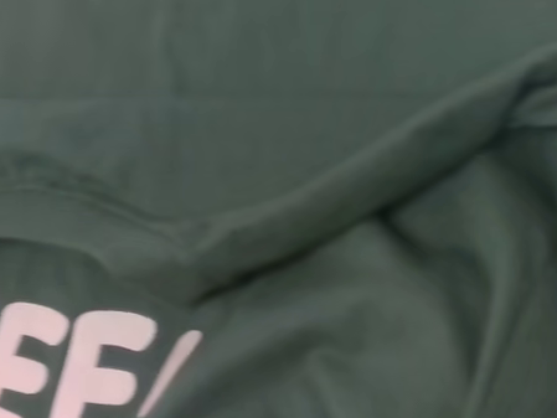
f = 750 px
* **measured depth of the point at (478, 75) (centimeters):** 26
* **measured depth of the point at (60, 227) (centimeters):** 32
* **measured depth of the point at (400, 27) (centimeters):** 28
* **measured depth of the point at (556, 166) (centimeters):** 23
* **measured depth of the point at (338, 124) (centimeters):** 28
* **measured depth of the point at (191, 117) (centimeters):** 31
